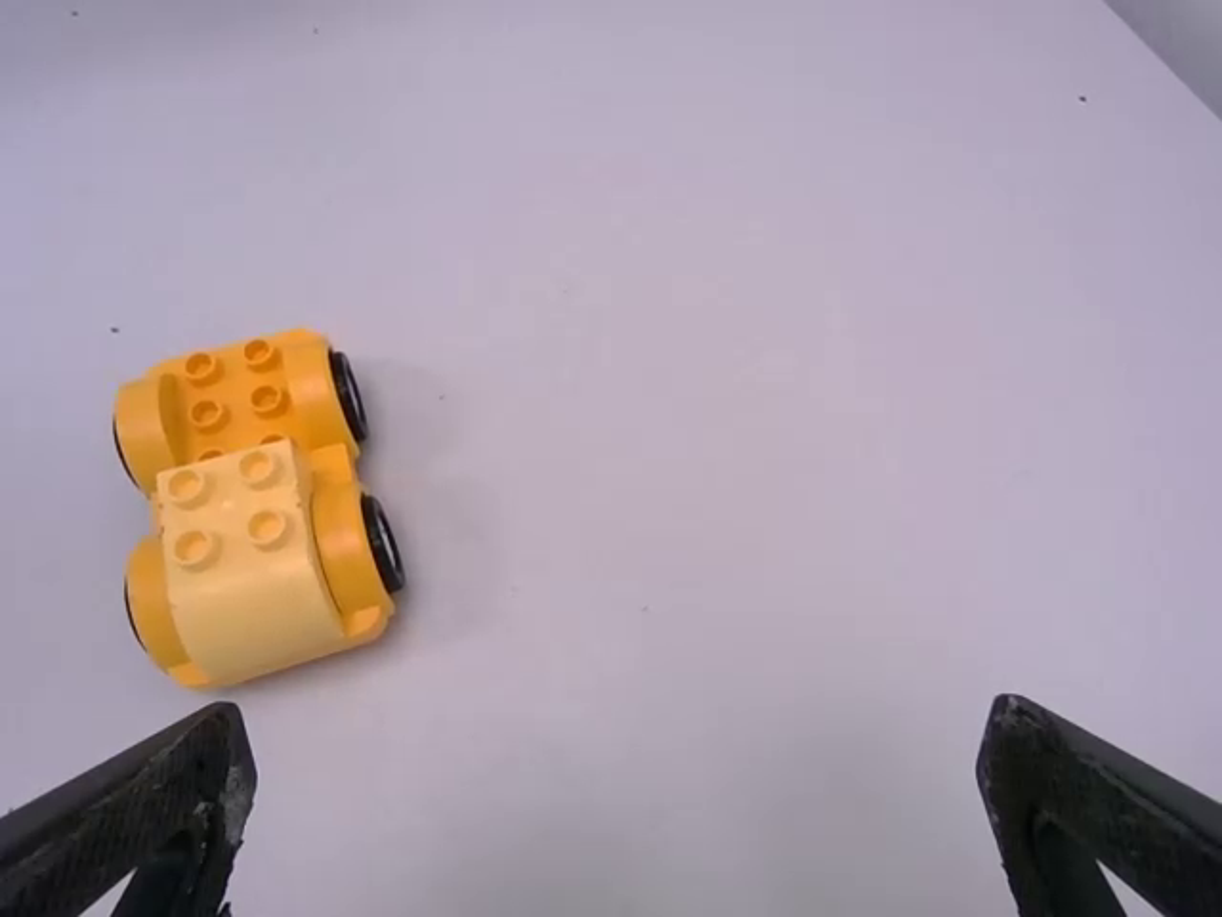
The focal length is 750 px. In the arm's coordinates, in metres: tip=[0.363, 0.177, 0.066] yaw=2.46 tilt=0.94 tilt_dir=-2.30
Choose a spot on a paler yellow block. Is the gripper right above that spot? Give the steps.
Paler yellow block: at (270, 568)
Spot straight below the gripper: (593, 800)
Error right in the image ≈ -0.074 m
Error up in the image ≈ 0.045 m
Image right, in the arm's axes = (cos(yaw), sin(yaw)) = (cos(2.46), sin(2.46)) = (-0.777, 0.630)
Image up, in the arm's axes = (-sin(yaw), cos(yaw)) = (-0.630, -0.777)
Move = error right × image right + error up × image up = -0.074 × (-0.777, 0.630) + 0.045 × (-0.630, -0.777) = (0.029, -0.082) m
Target = tip + move = (0.363, 0.177) + (0.029, -0.082) = (0.392, 0.095) m
Distance to move = √(0.029² + (-0.082)²) = 0.087 m
Lined up (within 0.02 m)? 0.087 ≥ 0.02, so no
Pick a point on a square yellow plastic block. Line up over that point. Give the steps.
Square yellow plastic block: at (252, 610)
Spot straight below the gripper: (593, 800)
Error right in the image ≈ -0.078 m
Error up in the image ≈ 0.036 m
Image right, in the arm's axes = (cos(yaw), sin(yaw)) = (cos(2.46), sin(2.46)) = (-0.777, 0.630)
Image up, in the arm's axes = (-sin(yaw), cos(yaw)) = (-0.630, -0.777)
Move = error right × image right + error up × image up = -0.078 × (-0.777, 0.630) + 0.036 × (-0.630, -0.777) = (0.038, -0.077) m
Target = tip + move = (0.363, 0.177) + (0.038, -0.077) = (0.401, 0.100) m
Distance to move = √(0.038² + (-0.077)²) = 0.086 m
Already lined up (within 0.02 m)? 0.086 ≥ 0.02, so no
